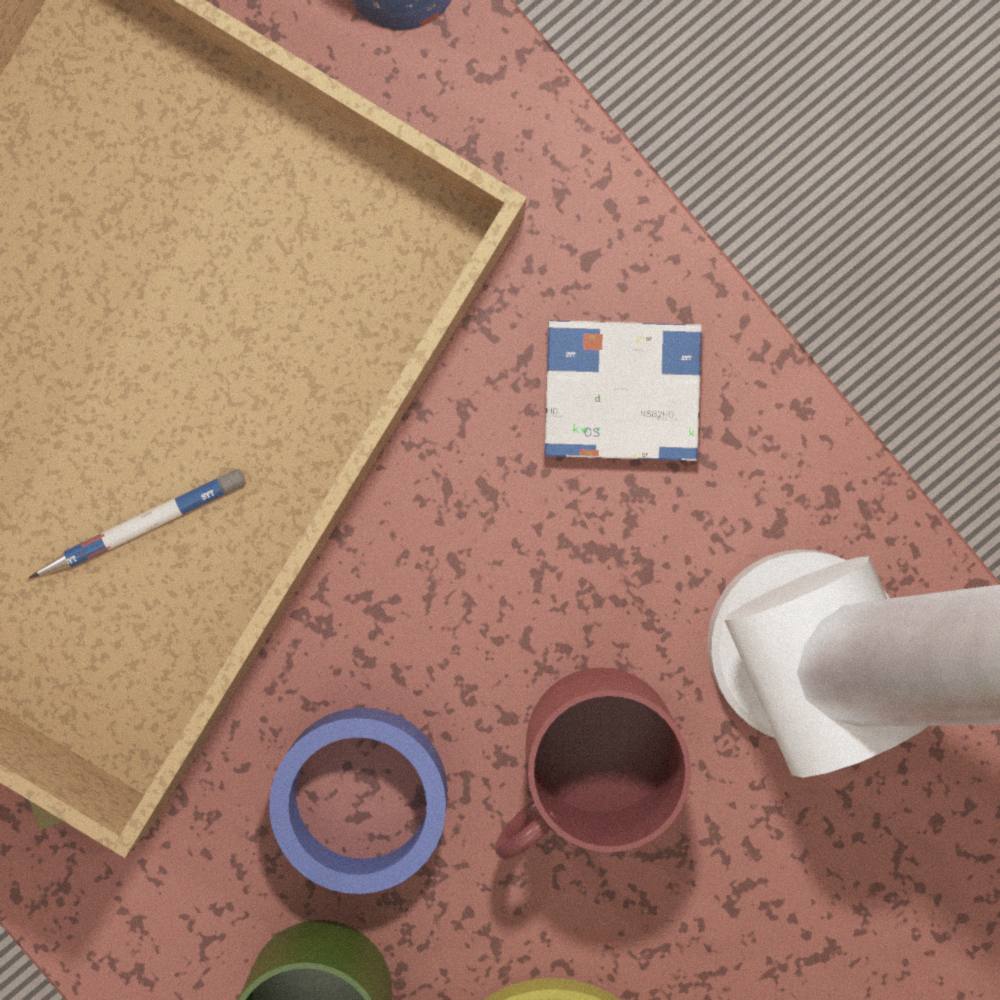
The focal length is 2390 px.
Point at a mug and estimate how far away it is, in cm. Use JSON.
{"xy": [600, 765], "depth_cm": 135.5}
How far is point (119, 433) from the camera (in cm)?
134.9
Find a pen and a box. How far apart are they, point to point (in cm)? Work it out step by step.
Pen: pixel (145, 522), depth: about 134.1 cm
Box: pixel (622, 390), depth: about 132.6 cm
Gap across the image: about 27.7 cm
Depth gap = 134.1 - 132.6 = 1.5 cm
Total distance = sqrt(gap across the image^2 + depth gap^2) = sqrt(27.7^2 + 1.5^2) = 27.7 cm
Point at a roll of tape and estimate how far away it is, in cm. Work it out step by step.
Pixel: (331, 862)
Edge pixels: (310, 879), (410, 722)
Apparent span = sqrt((410 - 310)^2 + (879 - 722)^2) = 186 px
Actual span: about 10.2 cm
Depth = focal length * actual span / apparent span = 2390 * 10.2 / 186 = 131.1 cm
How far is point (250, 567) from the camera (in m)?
1.352
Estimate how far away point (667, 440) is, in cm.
132.7
